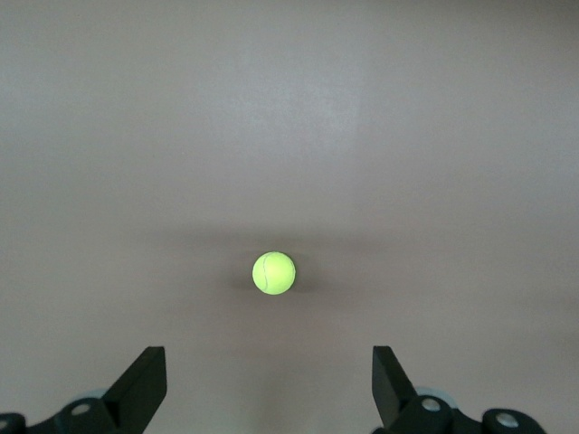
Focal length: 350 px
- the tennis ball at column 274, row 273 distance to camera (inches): 19.8
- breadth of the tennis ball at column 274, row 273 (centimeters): 6.6
